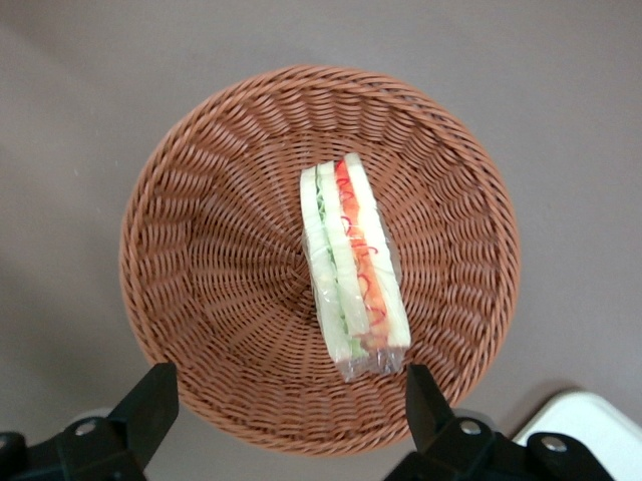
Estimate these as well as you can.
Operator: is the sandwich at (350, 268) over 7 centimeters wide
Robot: No
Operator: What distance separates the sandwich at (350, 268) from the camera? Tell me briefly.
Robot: 23.2 centimeters.
